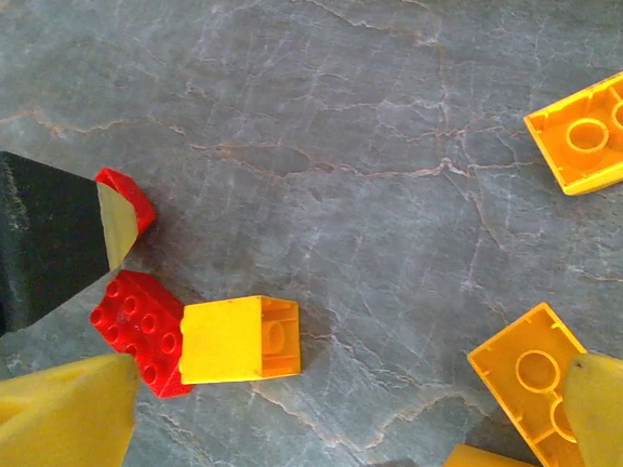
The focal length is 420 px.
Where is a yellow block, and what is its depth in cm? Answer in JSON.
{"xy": [242, 338], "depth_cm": 16.4}
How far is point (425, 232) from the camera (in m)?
0.18
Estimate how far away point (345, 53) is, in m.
0.23
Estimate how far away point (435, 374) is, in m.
0.17
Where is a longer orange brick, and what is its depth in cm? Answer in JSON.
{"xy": [617, 122], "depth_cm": 14.4}
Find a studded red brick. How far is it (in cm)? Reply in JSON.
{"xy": [142, 328], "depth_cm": 19.5}
